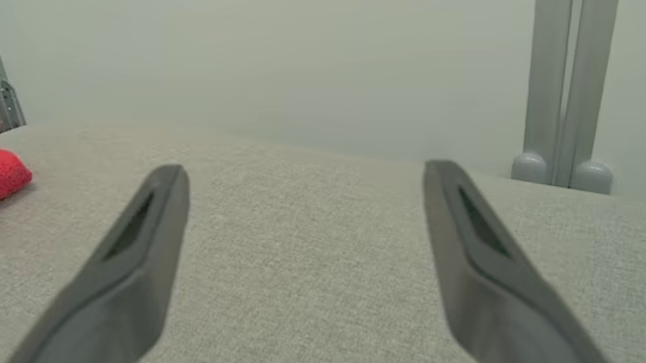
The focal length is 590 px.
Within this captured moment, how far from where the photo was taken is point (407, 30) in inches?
27.66

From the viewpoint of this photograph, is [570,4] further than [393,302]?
Yes

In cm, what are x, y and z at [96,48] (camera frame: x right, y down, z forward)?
(-38.3, -22.5, 96.3)

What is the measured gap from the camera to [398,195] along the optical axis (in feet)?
1.391

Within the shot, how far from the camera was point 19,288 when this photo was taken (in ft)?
1.164

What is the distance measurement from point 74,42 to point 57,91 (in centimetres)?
13.2

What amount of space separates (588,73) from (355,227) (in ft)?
1.290

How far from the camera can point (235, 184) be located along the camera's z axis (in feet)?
1.463

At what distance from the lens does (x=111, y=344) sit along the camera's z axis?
77 millimetres

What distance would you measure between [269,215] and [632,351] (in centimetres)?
22.1

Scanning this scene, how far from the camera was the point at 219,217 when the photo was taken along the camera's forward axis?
40.5 cm

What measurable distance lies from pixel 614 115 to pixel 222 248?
18.90 inches

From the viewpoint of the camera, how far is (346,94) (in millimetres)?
784

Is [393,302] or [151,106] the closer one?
[393,302]

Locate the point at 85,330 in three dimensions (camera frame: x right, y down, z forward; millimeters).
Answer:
(-30, 19, 75)

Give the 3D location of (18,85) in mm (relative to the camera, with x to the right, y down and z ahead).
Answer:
(-597, -187, 1111)

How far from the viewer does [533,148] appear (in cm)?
71.0

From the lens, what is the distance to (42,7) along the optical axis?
0.974 metres

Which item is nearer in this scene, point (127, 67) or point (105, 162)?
point (105, 162)

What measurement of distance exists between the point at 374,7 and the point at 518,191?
0.360 metres

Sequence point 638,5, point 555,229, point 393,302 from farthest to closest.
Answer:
point 638,5, point 555,229, point 393,302

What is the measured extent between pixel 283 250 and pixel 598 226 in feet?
0.640

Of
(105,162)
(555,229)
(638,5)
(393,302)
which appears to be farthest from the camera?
(638,5)
